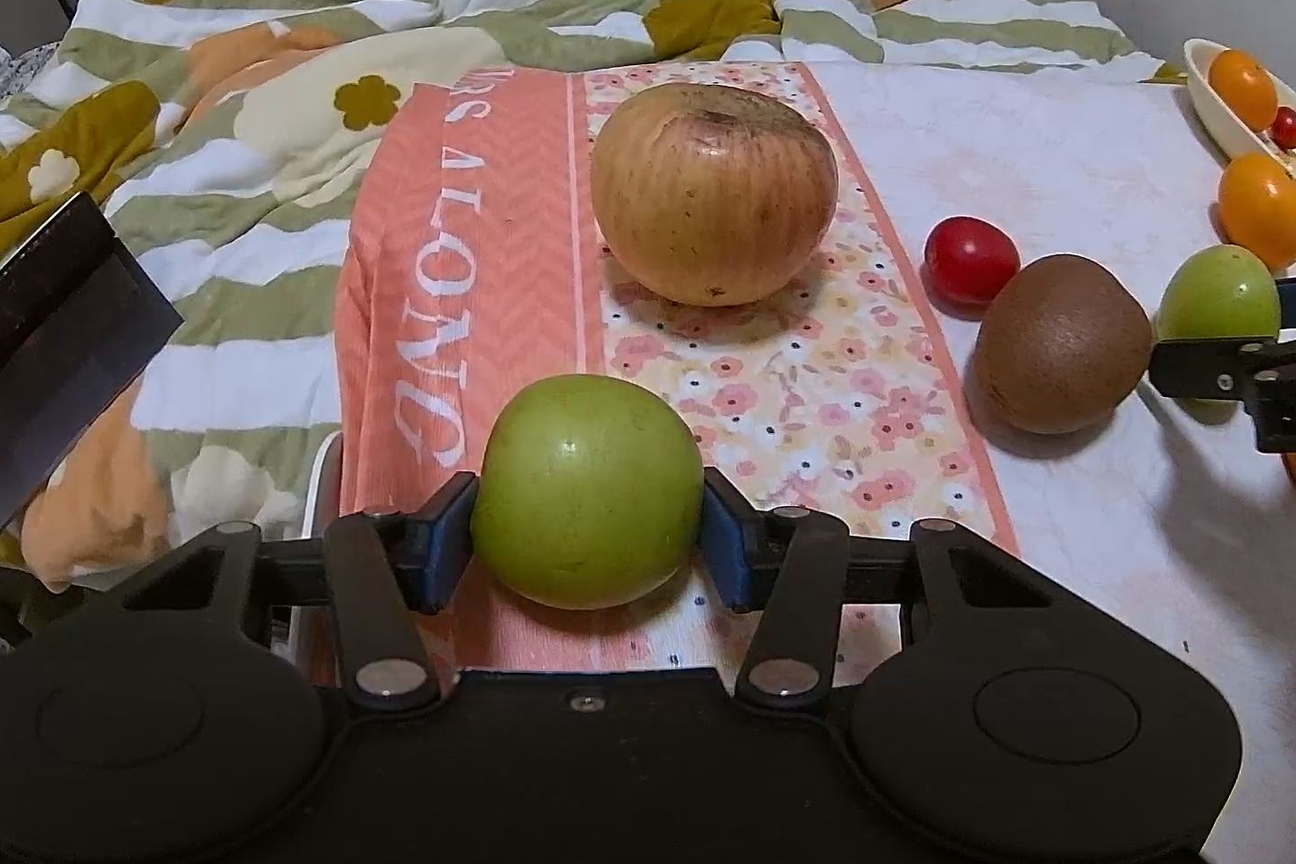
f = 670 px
1. Suppose a detector swapped the horizontal pixel positions of the cherry tomato located at (972, 258) and the apple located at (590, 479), with x growing rightward. Would the x-value it gives the apple be too small or too large?
Too large
2. If an outpainting tool extended the scene outward past the apple, away from the kiwi, which border would grow, right or left?
Left
3. Viewing this photo on a small screen that starts at the top and scrolls down, which of the apple or the cherry tomato located at (972, 258) comes into view last?
The apple
4. A puck slides from the kiwi horizontally toward the left border of the image. Will it go over the image's central vertical line?
Yes
5. Does the cherry tomato located at (972, 258) fall short of being as far from the camera as the apple?
No
